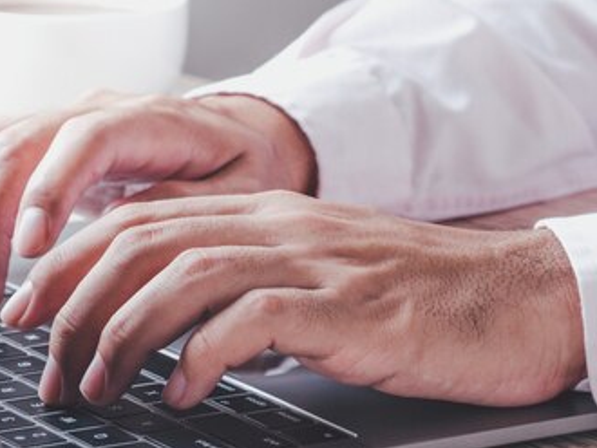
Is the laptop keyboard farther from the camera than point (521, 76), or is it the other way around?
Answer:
point (521, 76)
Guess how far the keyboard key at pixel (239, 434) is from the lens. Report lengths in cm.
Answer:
75.3
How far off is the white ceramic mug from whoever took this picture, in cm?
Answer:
115.6
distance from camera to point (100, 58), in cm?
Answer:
117.0
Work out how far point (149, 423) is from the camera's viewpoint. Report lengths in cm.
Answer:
75.6
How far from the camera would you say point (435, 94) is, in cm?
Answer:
108.3
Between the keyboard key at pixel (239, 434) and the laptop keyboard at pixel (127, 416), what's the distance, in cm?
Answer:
3.7
